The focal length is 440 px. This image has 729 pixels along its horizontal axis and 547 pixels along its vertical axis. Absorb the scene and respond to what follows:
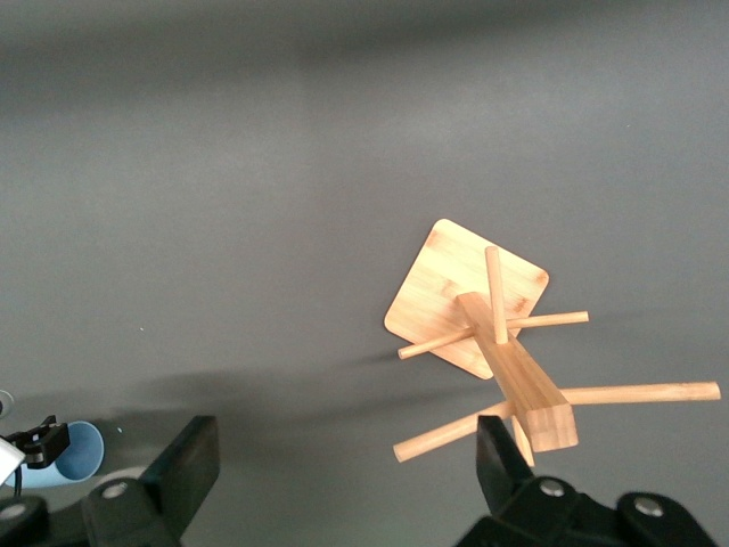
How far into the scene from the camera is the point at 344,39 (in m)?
0.541

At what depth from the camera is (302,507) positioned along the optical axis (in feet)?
2.041

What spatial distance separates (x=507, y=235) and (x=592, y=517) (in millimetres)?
484

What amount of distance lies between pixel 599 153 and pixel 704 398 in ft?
1.280

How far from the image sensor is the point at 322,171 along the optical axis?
0.563 metres

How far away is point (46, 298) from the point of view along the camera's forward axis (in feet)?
2.007

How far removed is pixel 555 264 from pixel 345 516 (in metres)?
0.449

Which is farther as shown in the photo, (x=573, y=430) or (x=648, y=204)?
(x=648, y=204)

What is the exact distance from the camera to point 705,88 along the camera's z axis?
517 mm

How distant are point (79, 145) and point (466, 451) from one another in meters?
0.663

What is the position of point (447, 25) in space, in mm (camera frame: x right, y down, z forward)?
(96, -302, 530)

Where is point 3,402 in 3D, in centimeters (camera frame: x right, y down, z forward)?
(-52.8, 18.5, 63.4)

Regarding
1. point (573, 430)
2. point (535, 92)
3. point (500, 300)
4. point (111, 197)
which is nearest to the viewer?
point (573, 430)

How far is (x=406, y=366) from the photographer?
586 millimetres

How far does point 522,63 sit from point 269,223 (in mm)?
371

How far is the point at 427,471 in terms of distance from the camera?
60.2 centimetres

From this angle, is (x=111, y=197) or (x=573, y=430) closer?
(x=573, y=430)

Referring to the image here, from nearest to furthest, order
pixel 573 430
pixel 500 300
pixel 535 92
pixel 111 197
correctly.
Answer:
pixel 573 430 < pixel 500 300 < pixel 535 92 < pixel 111 197

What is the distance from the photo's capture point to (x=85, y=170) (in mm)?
586

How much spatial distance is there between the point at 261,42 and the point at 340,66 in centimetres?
10.4

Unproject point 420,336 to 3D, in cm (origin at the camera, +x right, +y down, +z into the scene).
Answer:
(6.9, 8.0, 57.3)

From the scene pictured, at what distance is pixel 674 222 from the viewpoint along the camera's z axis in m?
0.538
